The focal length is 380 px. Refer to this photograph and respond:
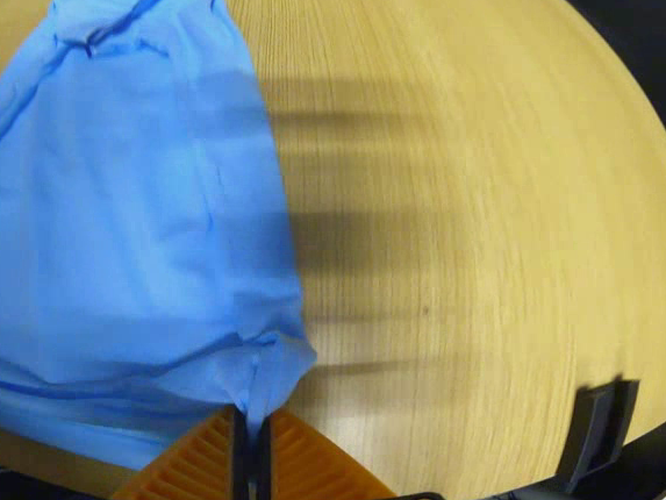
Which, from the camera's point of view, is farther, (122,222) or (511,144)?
(511,144)

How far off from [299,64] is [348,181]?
10.7 cm

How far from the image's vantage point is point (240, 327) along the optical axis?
15.9 cm

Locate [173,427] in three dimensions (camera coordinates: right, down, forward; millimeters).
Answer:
(-68, 93, 141)

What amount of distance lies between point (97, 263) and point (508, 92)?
30.3 cm

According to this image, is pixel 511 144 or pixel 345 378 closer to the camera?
pixel 345 378

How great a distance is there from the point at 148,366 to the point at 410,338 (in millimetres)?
126

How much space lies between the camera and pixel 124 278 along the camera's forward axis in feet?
0.52

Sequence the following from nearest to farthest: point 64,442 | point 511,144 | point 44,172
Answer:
point 64,442, point 44,172, point 511,144

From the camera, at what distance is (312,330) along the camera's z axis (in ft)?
0.56

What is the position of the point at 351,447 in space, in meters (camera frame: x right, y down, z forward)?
(0.014, 0.106, 0.157)

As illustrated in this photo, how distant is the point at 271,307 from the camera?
16.4 centimetres

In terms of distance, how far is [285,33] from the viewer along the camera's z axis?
9.24 inches

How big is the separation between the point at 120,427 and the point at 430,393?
152mm

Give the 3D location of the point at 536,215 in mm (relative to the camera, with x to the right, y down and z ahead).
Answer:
(128, -23, 206)

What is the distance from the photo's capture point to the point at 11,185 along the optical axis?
0.16 metres

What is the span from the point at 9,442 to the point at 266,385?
16.9 centimetres

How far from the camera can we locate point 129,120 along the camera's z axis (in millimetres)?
187

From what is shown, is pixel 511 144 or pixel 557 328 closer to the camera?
pixel 557 328

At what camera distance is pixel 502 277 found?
0.19 m

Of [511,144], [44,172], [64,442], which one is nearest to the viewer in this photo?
[64,442]

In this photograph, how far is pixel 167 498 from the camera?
72 mm

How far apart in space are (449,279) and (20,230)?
239 millimetres
